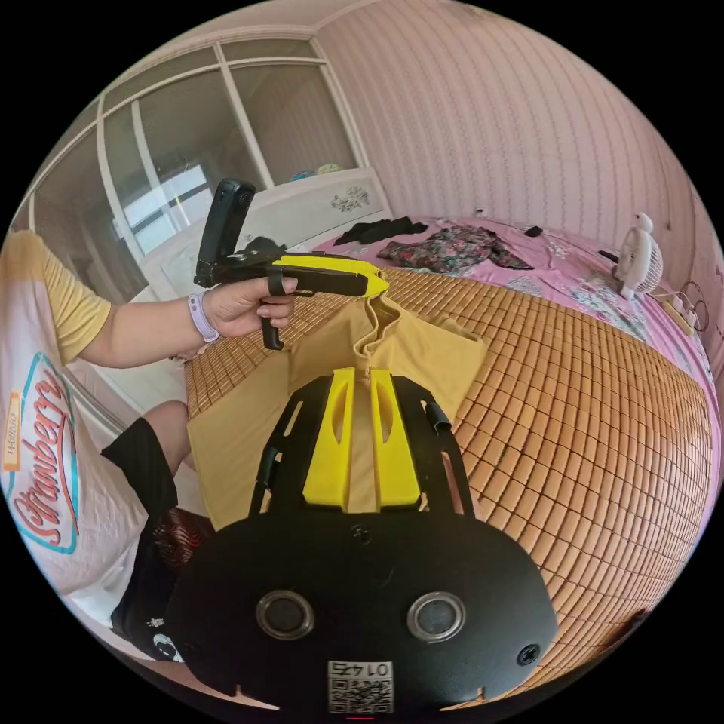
[INFO] z offset the spot at pixel column 421, row 203 from the spot at pixel column 338, row 333 (centimeters): 81.6
[INFO] depth at the spot at pixel column 277, row 291 (centimeters): 17.6
[INFO] the spot at pixel column 417, row 421 depth (centimeters): 8.3
[INFO] true distance the spot at pixel column 381, row 216 to the spot at pixel column 417, row 421 (centimeters): 186.4
